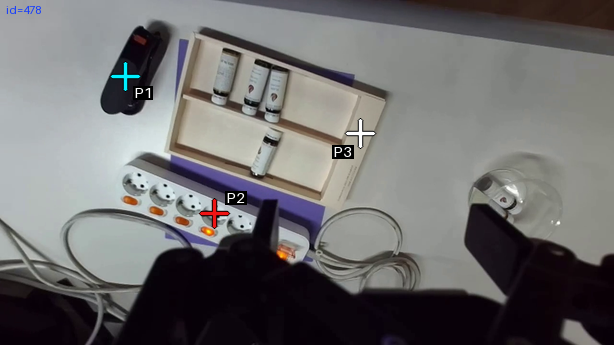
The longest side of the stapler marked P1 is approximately 127 millimetres.
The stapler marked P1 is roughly 55 millimetres across.
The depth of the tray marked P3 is 520 millimetres.
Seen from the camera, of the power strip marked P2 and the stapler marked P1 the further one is the power strip.
